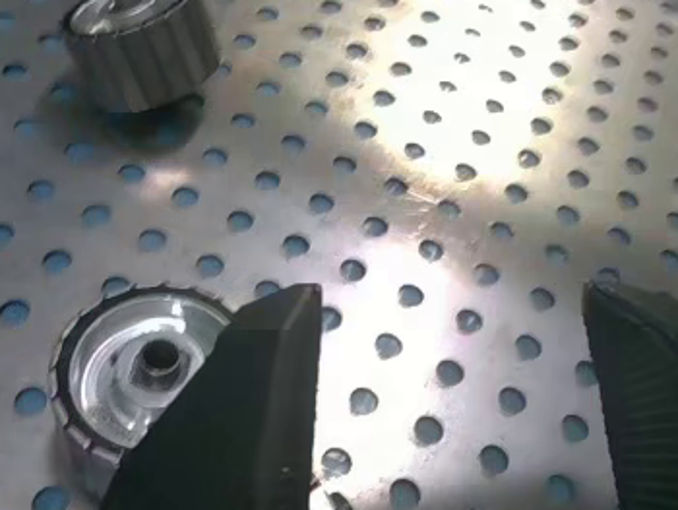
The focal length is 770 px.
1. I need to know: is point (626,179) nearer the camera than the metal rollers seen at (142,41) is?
No.
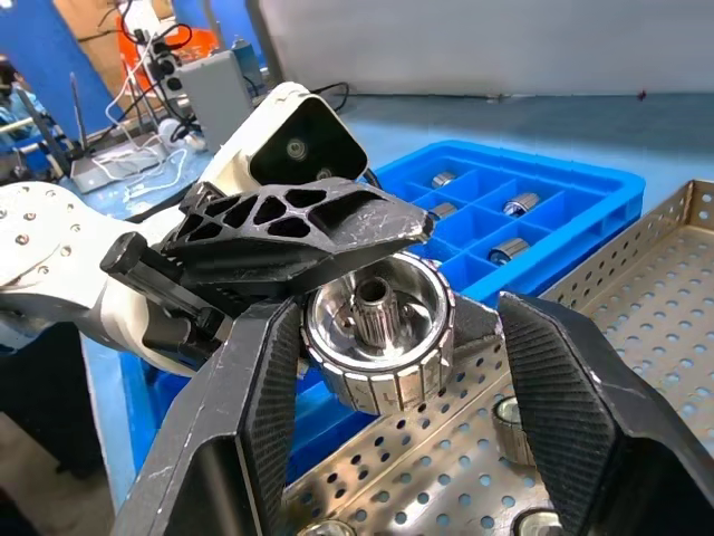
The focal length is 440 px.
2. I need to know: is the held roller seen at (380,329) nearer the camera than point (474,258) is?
Yes.
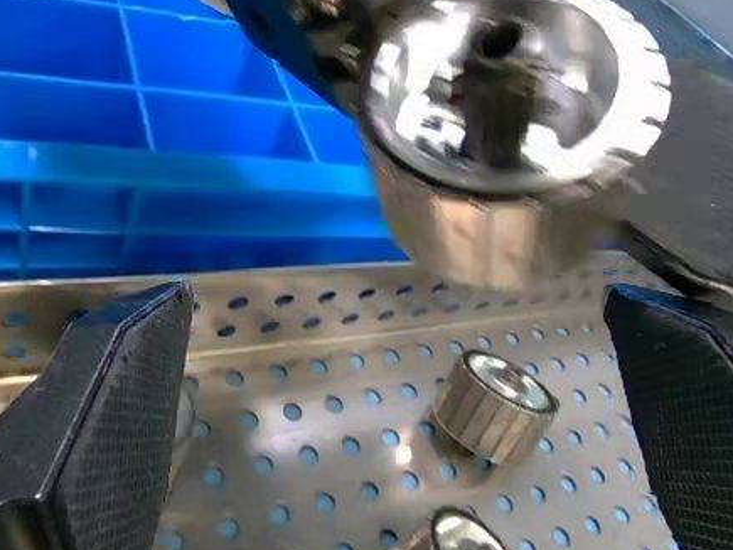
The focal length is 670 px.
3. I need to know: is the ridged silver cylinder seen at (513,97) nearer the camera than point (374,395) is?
Yes.
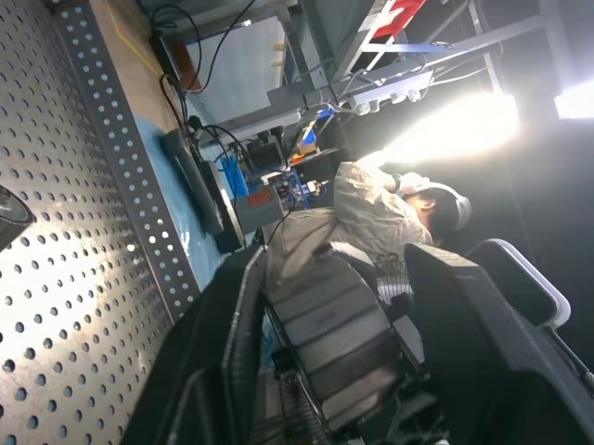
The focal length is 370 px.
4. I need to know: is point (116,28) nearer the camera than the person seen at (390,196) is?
Yes.
